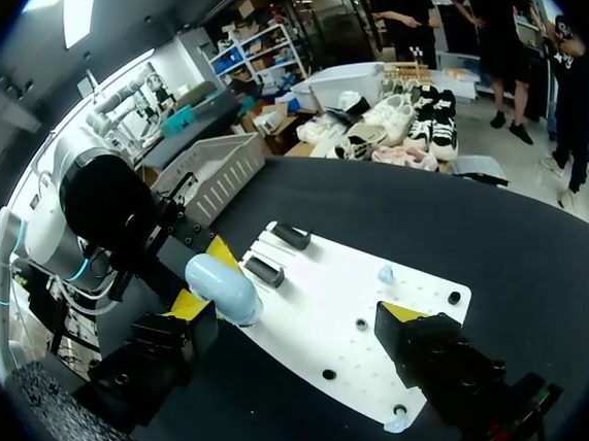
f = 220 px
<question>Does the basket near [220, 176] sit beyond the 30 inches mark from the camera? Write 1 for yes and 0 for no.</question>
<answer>0</answer>
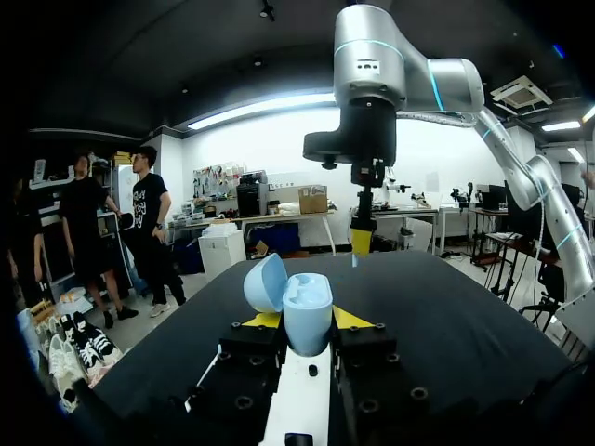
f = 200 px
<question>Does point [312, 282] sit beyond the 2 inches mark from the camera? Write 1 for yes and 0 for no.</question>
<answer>1</answer>
